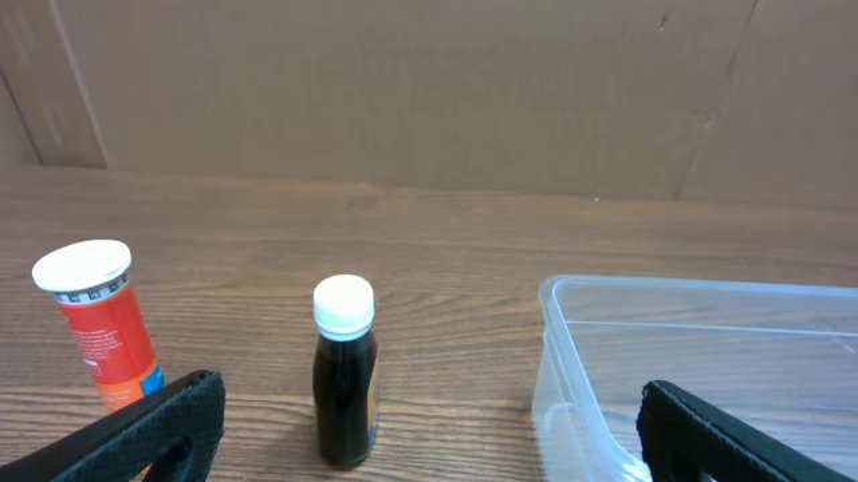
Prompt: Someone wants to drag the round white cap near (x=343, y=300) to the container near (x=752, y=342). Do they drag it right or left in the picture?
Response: right

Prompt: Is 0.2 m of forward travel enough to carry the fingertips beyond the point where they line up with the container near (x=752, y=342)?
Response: yes

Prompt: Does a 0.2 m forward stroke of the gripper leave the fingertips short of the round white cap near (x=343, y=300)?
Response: no

